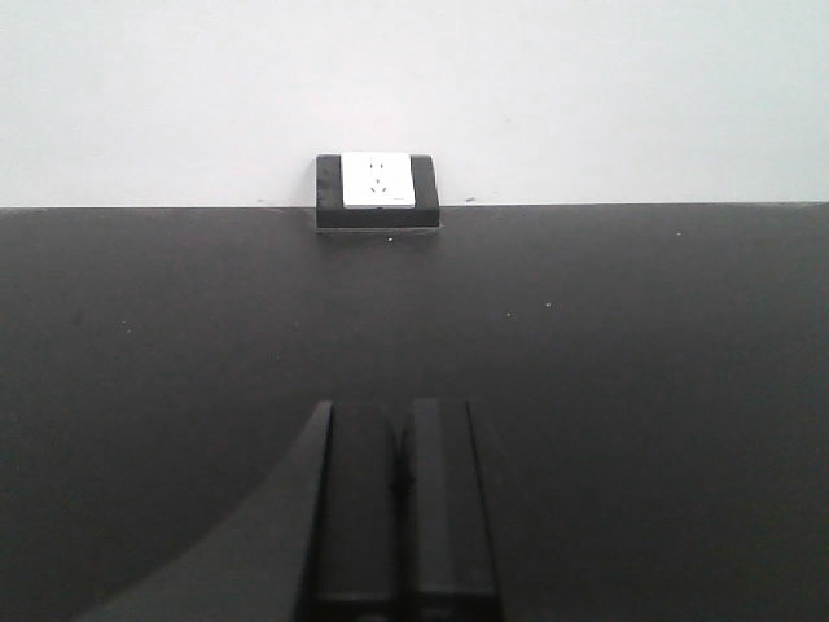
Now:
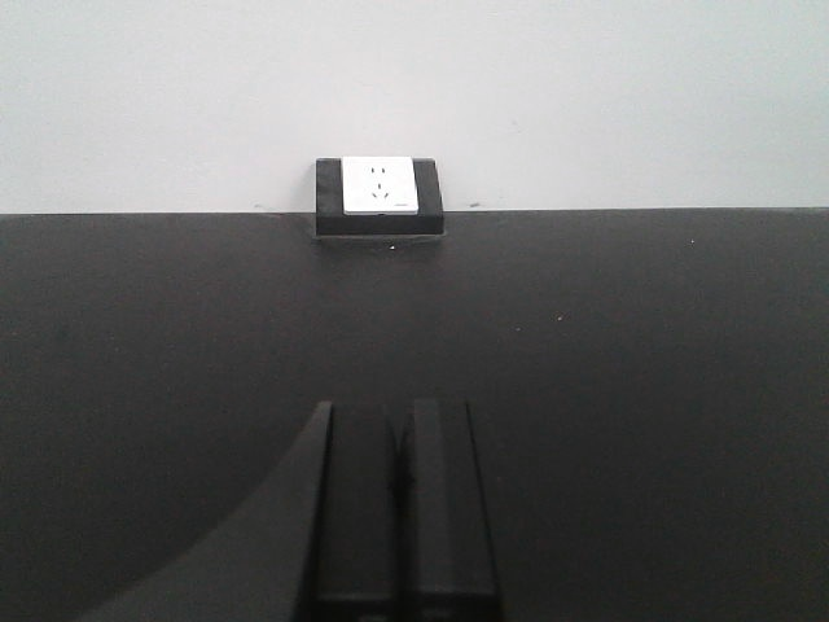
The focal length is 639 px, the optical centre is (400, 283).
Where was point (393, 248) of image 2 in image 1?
[390, 240]
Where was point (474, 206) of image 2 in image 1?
[469, 201]
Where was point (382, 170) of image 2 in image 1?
[380, 165]
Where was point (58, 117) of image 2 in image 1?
[65, 113]
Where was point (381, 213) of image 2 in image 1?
[379, 206]
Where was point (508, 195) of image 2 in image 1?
[502, 190]
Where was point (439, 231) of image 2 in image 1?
[436, 224]
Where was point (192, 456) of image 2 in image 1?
[204, 431]
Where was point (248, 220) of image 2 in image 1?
[249, 215]
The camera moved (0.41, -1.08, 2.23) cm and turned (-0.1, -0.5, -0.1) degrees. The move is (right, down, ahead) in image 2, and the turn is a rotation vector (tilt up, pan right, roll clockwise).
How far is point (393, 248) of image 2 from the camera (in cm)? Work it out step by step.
Match in image 1: (390, 240)
Lens distortion: small
Without the rotation = (390, 240) rotated by (0.1, 0.5, 0.1) degrees = (396, 239)
Shift in y = 239 - 248 = -9 px, too small to triangulate
Depth by eye ~ 70.6 cm
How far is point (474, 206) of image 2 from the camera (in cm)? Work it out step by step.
Match in image 1: (469, 201)
Lens distortion: small
Without the rotation = (469, 201) rotated by (0.1, 0.5, 0.1) degrees = (475, 200)
Shift in y = 200 - 206 = -6 px, too small to triangulate
Depth by eye ~ 83.6 cm
